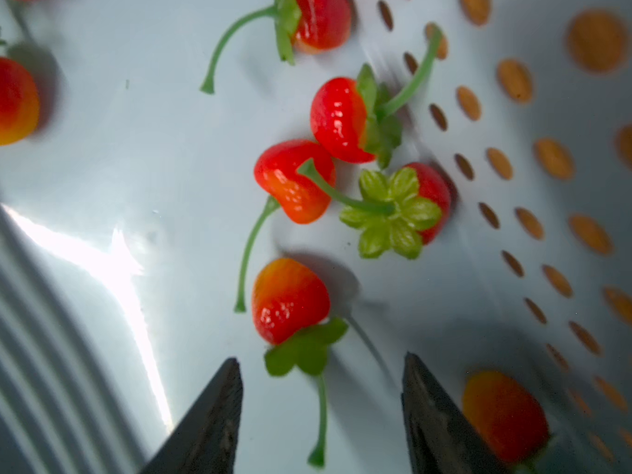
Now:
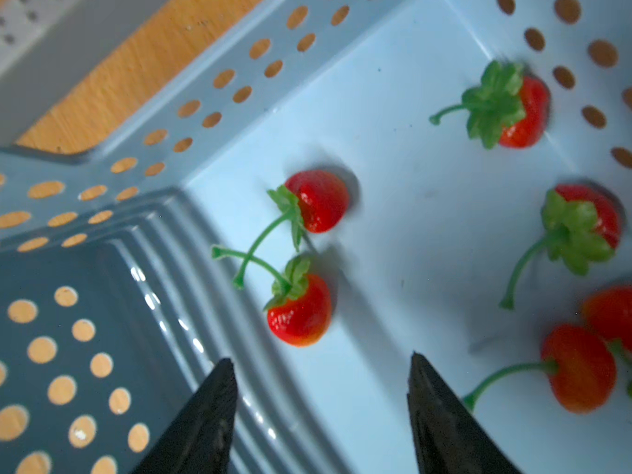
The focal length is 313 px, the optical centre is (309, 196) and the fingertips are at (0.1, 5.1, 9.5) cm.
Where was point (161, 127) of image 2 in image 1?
out of view
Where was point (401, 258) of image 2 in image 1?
[128, 53]
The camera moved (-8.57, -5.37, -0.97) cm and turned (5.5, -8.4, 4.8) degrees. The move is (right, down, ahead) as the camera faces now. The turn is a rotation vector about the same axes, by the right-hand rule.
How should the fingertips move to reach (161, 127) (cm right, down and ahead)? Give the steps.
Match in image 1: out of view, so can't triangulate
Depth by eye ≈ 9.9 cm
Right of the camera ≈ -4.7 cm
Down from the camera ≈ -2.0 cm
From the fingertips = (right, down, depth) - fingertips = (-4.7, -2.0, 9.9) - (0.1, 5.1, 9.5) = (-4.8, -7.1, 0.4) cm
Would closing now pinch that exact spot? no
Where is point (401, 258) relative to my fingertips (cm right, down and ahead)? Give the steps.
Match in image 1: (128, 53)
Lens distortion: small
Without the rotation = (128, 53) rotated by (-5.5, 8.4, -4.8) degrees = (181, 108)
Parallax in x = 181 - 401 = -220 px
Pixels from centre = 181 - 309 = -128 px
Depth = (focal length * move right - pixels from centre * move ahead) / parallax = (313 * (-8.57) - (-128) * (-0.97)) / (-220) = (-2682.41 - 124.16) / (-220) = -2806.57 / (-220) = 12.8 cm
Right of the camera ≈ 3.7 cm
Down from the camera ≈ 2.3 cm
From the fingertips = (right, down, depth) - fingertips = (3.7, 2.3, 12.8) - (0.1, 5.1, 9.5) = (3.6, -2.8, 3.3) cm
Would closing now pinch that exact spot? no
